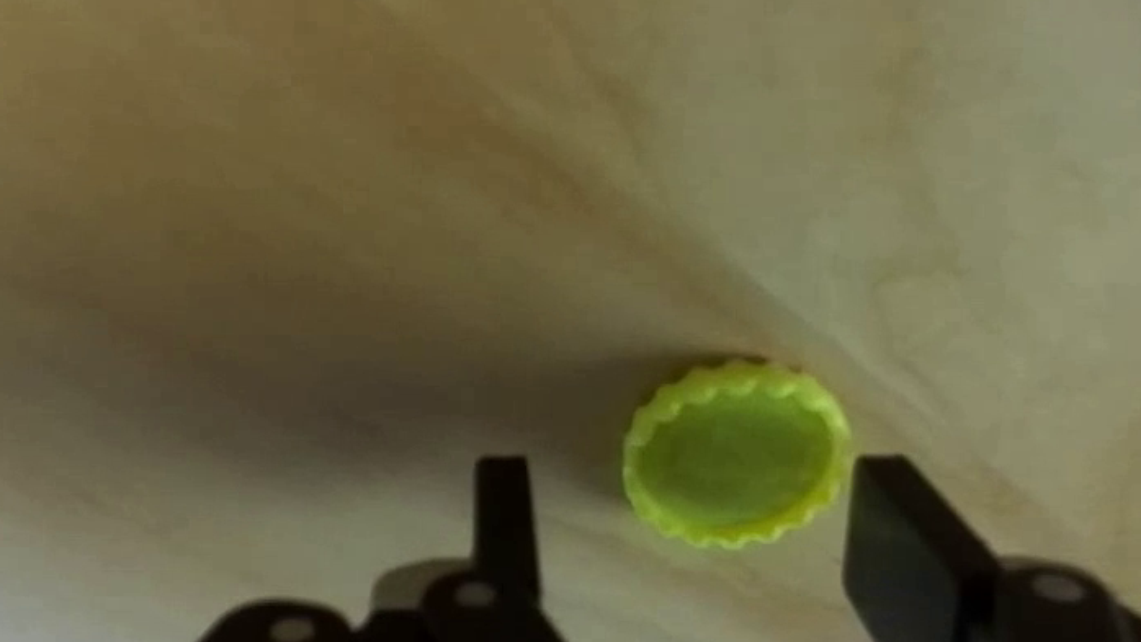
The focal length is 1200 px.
What's the yellow disc located at x=739, y=436's width in inches?
1.3
At what distance from the camera does the yellow disc located at x=739, y=436 appear in inches?
6.5
